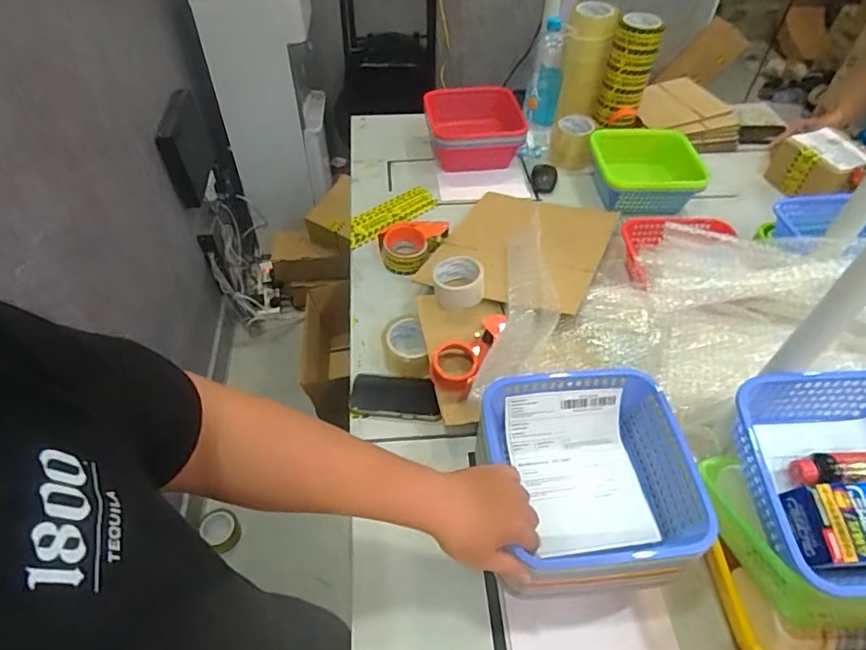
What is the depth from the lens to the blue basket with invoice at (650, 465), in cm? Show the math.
Edges: (482, 461), (694, 461)
Real span parallel to the image plane ≈ 25.1 cm
Span in the image = 694 - 482 = 212 px
Focal length ≈ 540 px
Distance from the camera = focal length * real span / span in the image = 540 * 25.1 / 212 = 63.9 cm
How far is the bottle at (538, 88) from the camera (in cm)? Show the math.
Edges: (557, 16), (530, 158)
Real span parallel to the image plane ≈ 34.6 cm
Span in the image = sqrt((557 - 530)^2 + (158 - 16)^2) = 145 px
Distance from the camera = focal length * real span / span in the image = 540 * 34.6 / 145 = 128.9 cm
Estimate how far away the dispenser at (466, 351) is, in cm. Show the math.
Edges: (499, 313), (453, 399)
Real span parallel to the image plane ≈ 15.6 cm
Span in the image = sqrt((499 - 453)^2 + (399 - 313)^2) = 98 px
Distance from the camera = focal length * real span / span in the image = 540 * 15.6 / 98 = 86.0 cm
